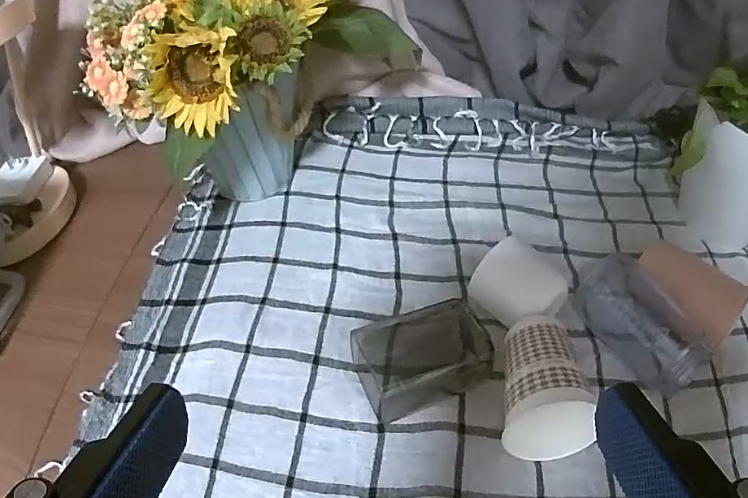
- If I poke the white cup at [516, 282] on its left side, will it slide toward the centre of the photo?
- no
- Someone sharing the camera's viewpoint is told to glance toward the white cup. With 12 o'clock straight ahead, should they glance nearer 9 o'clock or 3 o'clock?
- 3 o'clock
